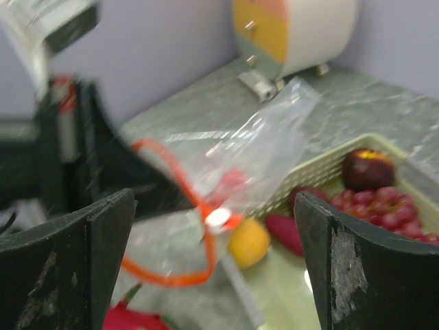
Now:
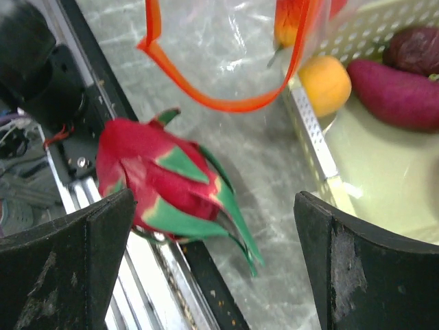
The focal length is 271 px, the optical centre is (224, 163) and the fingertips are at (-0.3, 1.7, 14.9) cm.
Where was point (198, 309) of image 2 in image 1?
out of view
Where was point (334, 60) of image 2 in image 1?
[251, 221]
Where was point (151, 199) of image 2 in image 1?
out of view
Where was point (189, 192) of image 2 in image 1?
out of view
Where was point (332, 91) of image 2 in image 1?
[254, 246]
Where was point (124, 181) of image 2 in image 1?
out of view
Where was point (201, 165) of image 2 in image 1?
out of view
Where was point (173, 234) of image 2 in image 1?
out of view
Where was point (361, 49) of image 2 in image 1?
[271, 205]
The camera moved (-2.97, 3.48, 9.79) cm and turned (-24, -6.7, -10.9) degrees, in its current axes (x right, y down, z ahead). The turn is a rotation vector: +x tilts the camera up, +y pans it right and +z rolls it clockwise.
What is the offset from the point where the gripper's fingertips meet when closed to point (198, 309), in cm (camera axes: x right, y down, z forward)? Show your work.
Same point in image 1: out of view, so can't triangulate
Depth by eye ≈ 25.5 cm
Right of the camera ≈ -2.5 cm
Down from the camera ≈ 13.9 cm
Offset = (right, down, depth) - fingertips = (-2.5, 13.9, 25.5) - (-0.3, 1.7, 14.9) = (-2.2, 12.2, 10.6) cm
If I closed now, would that point be between the fingertips? no
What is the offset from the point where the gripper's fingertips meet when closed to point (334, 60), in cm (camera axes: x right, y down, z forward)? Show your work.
Same point in image 1: (251, 221)
Lens distortion: small
Corrected for the turn = (251, 221) rotated by (24, 6.7, 10.9) degrees = (283, 114)
Shift in y = 114 - 60 = 54 px
Pixels from centre = 114 - 163 = -49 px
Depth = (focal length · move down - pixels from centre · move ahead) / shift = (271 · 3.48 - (-49) · 9.79) / 54 = (943.08 - (-479.71)) / 54 = 1422.79 / 54 = 26.3 cm
Right of the camera ≈ 10.8 cm
Down from the camera ≈ -10.1 cm
Offset = (right, down, depth) - fingertips = (10.8, -10.1, 26.3) - (-0.3, 1.7, 14.9) = (11.1, -11.8, 11.4) cm
If I closed now, would that point be between the fingertips? no
